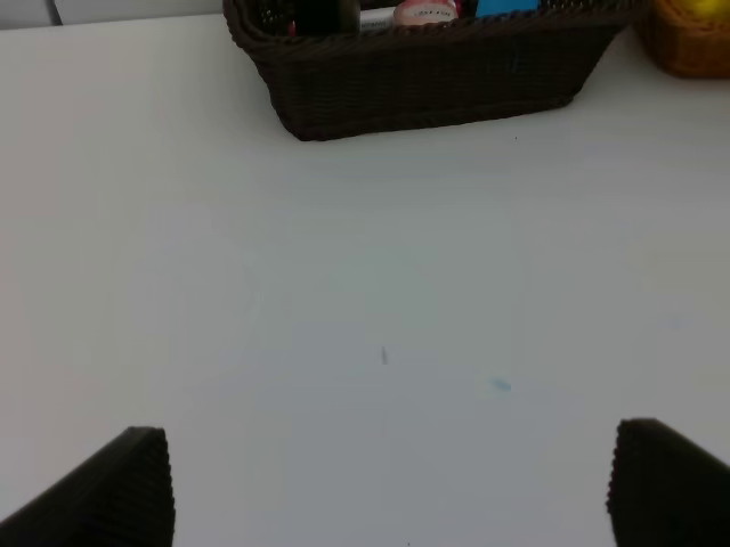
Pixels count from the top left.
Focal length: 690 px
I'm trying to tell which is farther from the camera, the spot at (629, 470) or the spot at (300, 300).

The spot at (300, 300) is the more distant one.

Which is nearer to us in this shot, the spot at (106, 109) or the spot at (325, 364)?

The spot at (325, 364), by the look of it.

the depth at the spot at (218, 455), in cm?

Its depth is about 36.8 centimetres.

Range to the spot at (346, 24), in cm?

Roughly 51.9 centimetres from the viewpoint.

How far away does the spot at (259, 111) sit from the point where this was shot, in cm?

About 54.0 centimetres.

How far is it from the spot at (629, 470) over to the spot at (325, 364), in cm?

Looks like 29.6 centimetres.

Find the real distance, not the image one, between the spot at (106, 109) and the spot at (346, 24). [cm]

19.5 centimetres or so.

